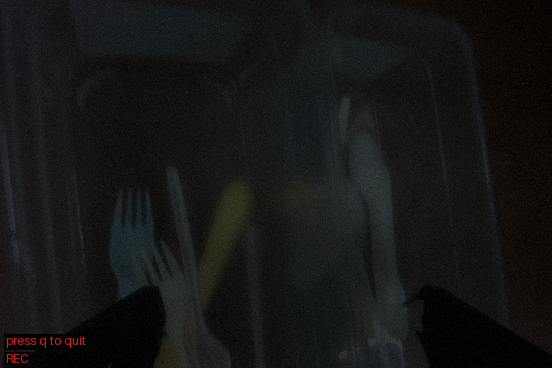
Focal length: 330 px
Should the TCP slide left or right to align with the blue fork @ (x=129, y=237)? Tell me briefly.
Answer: Left, I think.
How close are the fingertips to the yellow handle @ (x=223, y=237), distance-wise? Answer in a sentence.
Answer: I estimate 15.0 cm.
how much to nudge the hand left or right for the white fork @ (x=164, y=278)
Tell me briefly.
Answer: About 8.6 cm left.
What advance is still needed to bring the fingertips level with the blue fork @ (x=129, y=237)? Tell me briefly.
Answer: About 10.5 cm.
